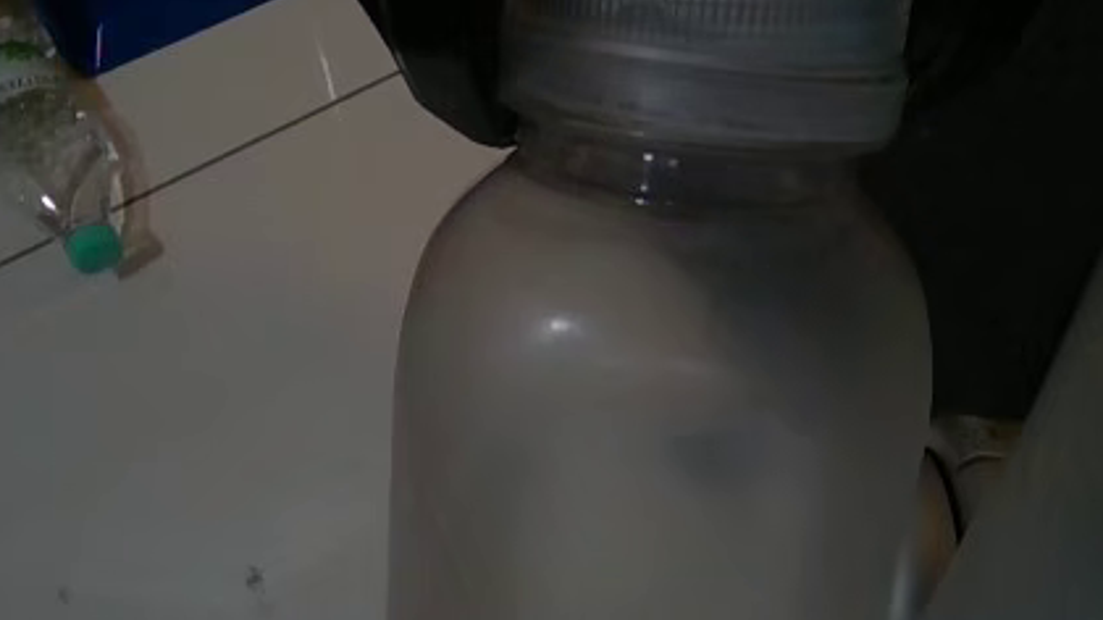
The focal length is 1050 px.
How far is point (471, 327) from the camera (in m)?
0.10
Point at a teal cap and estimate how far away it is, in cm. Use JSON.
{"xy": [90, 245], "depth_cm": 52.6}
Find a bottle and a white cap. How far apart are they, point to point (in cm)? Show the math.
Bottle: pixel (43, 148), depth ≈ 55.5 cm
White cap: pixel (673, 22), depth ≈ 7.9 cm
Offset across the image ≈ 30.8 cm
Depth offset = 55.5 - 7.9 = 47.6 cm
Distance = √(offset across the image² + depth offset²) = √(30.8² + 47.6²) = 56.7 cm
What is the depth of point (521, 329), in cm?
9.1
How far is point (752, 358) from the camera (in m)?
0.09
